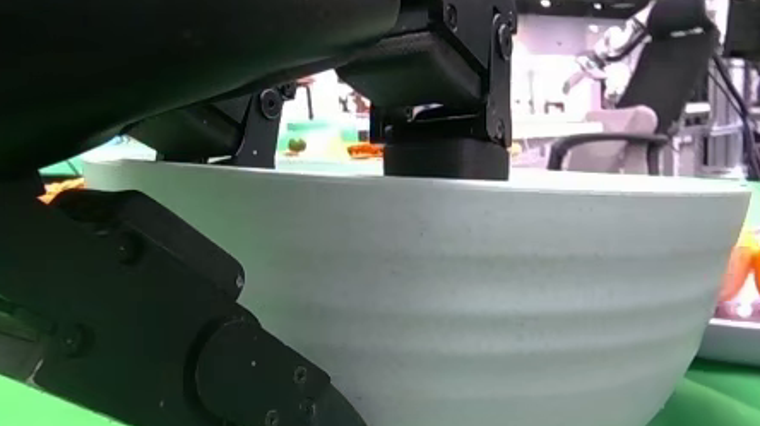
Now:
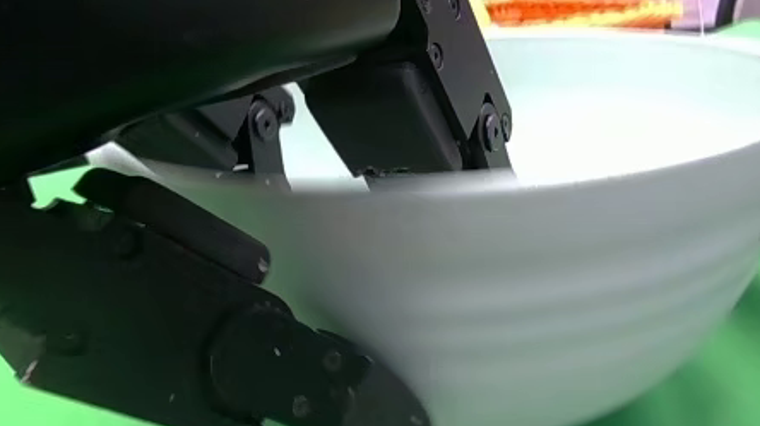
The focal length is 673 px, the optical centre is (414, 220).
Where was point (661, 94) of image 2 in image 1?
hidden
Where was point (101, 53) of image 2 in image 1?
on the gripper
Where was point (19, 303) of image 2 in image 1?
on the gripper
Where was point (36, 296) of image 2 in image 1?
on the gripper
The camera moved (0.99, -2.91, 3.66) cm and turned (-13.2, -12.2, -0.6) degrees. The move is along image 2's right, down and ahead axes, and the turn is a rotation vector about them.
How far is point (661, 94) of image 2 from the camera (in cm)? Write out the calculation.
In image 1: hidden, so can't triangulate
Depth ≈ 24.1 cm
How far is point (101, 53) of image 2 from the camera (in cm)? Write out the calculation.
In image 1: it moves with the camera, so can't triangulate
Depth ≈ 6.6 cm
